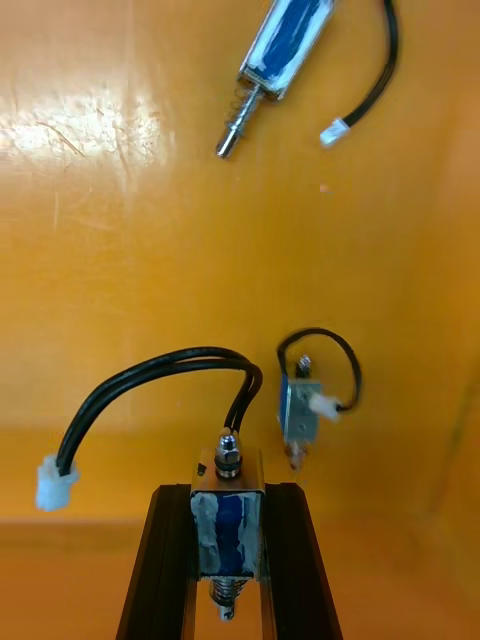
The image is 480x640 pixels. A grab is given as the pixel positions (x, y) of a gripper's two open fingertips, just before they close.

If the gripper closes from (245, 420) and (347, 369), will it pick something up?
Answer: Yes

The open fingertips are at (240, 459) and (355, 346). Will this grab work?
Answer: Yes

